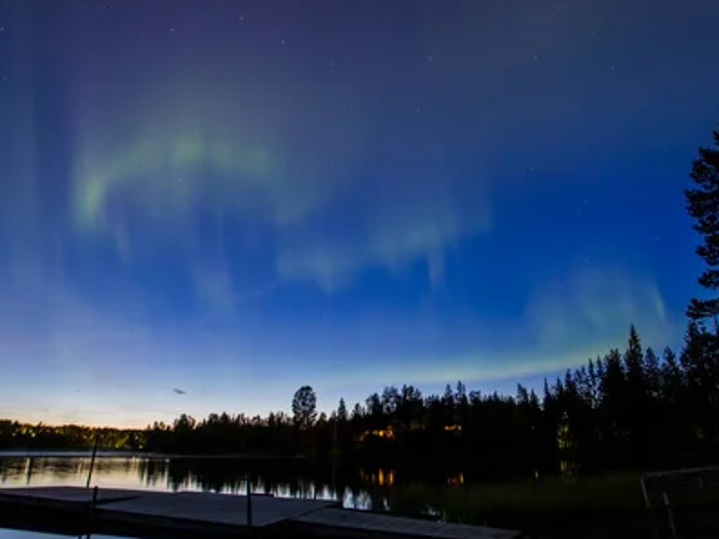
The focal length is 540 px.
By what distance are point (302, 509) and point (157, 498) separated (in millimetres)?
10044

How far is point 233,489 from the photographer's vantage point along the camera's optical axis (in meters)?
54.3

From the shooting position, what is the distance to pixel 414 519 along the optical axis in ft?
76.8

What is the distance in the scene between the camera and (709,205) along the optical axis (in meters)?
24.4

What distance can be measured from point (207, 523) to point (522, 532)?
1398 centimetres

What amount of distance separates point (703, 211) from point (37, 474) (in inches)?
3267

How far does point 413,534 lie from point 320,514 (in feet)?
23.5

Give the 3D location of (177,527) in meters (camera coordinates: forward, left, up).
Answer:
(27.30, 8.92, -12.75)

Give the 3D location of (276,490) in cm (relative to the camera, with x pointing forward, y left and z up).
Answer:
(5085, 753, -2066)

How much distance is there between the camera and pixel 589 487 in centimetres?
2400

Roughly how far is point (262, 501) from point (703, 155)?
29.7 m

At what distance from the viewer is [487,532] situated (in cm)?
1944

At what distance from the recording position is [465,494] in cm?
2928

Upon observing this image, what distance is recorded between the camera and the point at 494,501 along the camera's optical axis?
82.4 ft

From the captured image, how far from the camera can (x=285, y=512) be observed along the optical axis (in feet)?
89.8

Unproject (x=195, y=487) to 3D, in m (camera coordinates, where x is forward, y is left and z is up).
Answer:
(56.78, 16.73, -22.47)

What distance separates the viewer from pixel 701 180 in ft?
81.3
